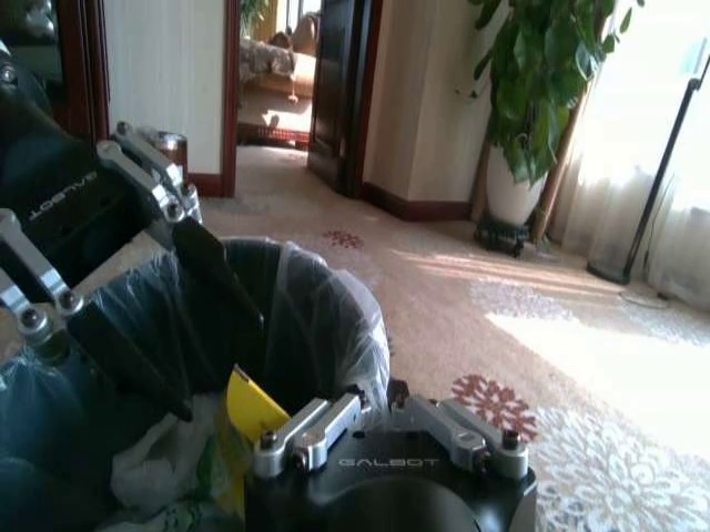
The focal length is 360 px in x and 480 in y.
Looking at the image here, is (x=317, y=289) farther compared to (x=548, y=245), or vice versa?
(x=548, y=245)

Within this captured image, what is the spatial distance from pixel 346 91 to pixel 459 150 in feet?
2.61

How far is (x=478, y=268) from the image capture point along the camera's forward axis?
68.21 inches

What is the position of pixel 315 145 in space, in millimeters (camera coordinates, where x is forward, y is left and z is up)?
(2887, 340, 765)

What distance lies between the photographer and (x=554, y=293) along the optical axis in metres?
1.64

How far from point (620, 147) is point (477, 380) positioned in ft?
5.92

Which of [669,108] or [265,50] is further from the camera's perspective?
[265,50]

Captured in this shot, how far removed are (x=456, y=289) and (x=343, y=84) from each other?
1448 millimetres

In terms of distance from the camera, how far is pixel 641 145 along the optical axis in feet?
6.54

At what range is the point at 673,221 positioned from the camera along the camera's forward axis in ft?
6.17

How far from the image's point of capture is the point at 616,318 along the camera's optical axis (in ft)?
4.97

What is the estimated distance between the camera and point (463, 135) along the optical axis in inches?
91.23

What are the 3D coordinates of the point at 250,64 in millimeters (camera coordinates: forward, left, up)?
(3229, 970, 1405)

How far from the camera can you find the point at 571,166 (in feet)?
7.53

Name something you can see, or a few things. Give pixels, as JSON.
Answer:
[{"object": "white plastic bag", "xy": [166, 466]}]

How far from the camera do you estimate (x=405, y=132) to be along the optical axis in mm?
2189

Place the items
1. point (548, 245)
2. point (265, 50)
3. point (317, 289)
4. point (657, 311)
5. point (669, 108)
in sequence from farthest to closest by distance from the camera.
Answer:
1. point (265, 50)
2. point (548, 245)
3. point (669, 108)
4. point (657, 311)
5. point (317, 289)

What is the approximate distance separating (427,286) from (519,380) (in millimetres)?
517
